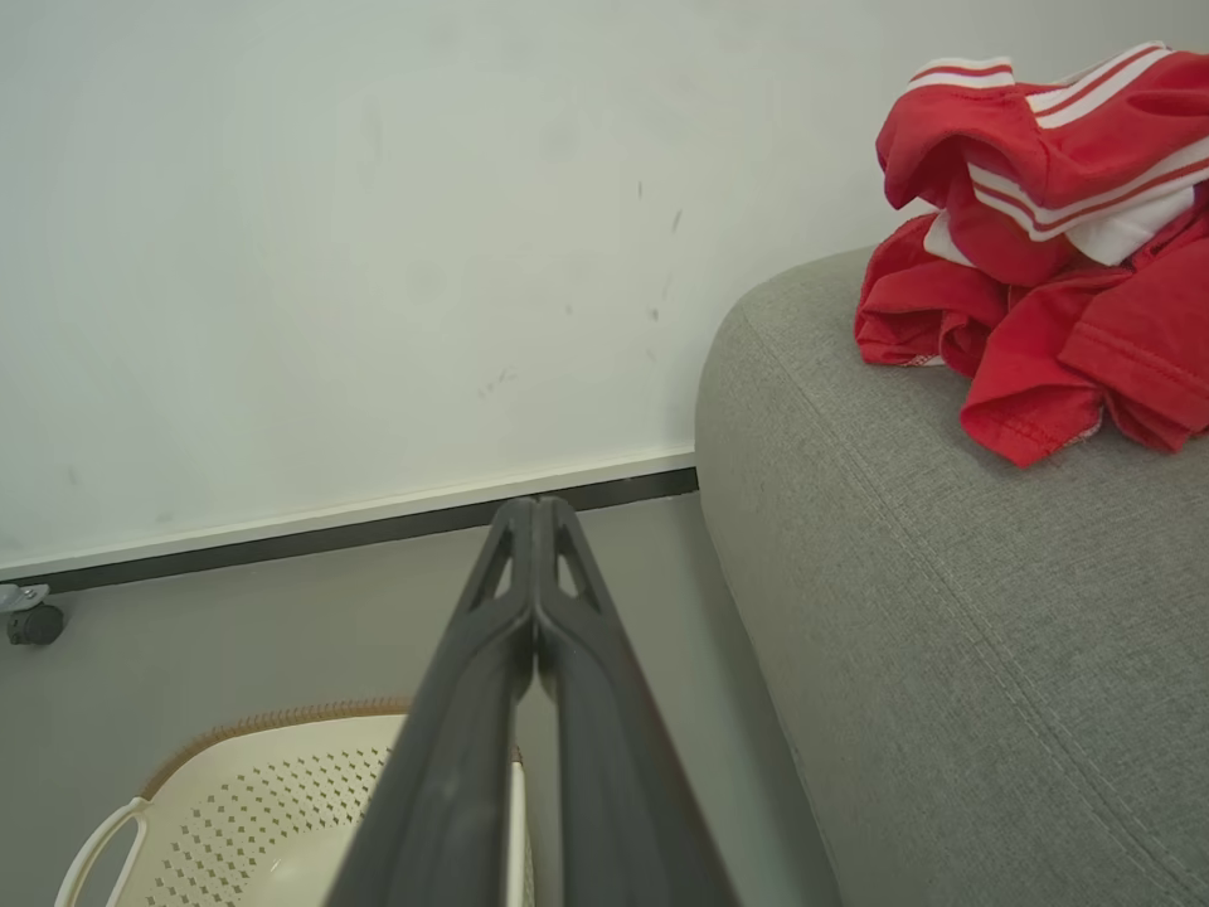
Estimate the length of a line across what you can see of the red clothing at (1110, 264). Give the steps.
True size: about 14.6 cm
Opposite edges: (1095, 68), (1123, 430)
Apparent size = sqrt((1123 - 1095)^2 + (430 - 68)^2) = 363 px
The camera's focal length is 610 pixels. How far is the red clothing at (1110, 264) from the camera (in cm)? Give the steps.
Depth = focal length * true size / apparent size = 610 * 14.6 / 363 = 24.5 cm
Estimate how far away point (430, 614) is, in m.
0.725
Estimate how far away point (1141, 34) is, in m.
0.481
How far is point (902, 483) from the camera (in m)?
0.286
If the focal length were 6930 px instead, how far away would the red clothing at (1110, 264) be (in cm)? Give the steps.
Depth = focal length * true size / apparent size = 6930 * 14.6 / 363 = 278.7 cm
